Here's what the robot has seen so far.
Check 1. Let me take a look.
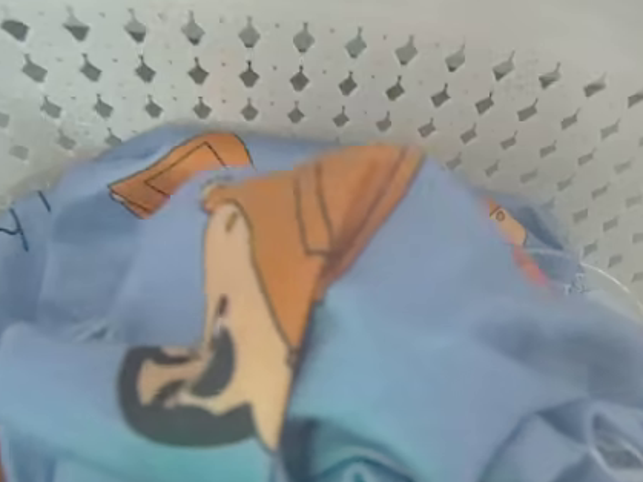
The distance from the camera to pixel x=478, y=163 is 22 centimetres.
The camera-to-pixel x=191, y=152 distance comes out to 19 centimetres.
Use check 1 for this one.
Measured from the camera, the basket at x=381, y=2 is 16 centimetres away.
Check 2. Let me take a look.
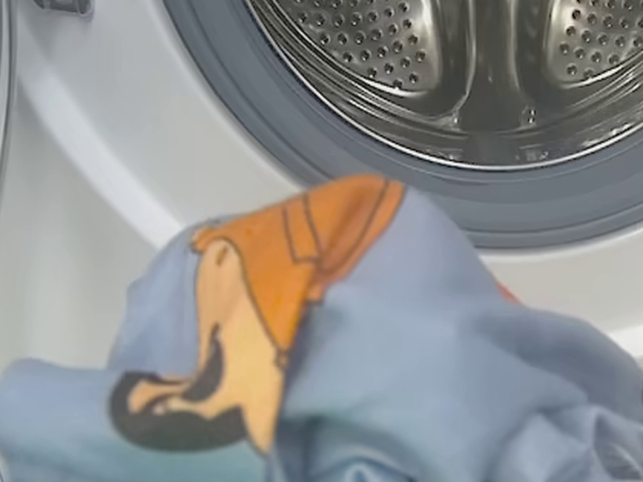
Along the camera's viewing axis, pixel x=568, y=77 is 40 centimetres out.
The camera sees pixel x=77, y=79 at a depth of 38 centimetres.
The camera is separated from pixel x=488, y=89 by 42 centimetres.
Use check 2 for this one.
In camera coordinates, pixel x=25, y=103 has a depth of 38 centimetres.
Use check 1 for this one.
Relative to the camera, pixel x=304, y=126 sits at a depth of 20 centimetres.
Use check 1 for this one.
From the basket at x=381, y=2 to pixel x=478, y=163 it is 7 centimetres.
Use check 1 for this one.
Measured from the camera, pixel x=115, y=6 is 16 centimetres away.
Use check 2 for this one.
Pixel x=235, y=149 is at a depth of 40 centimetres.
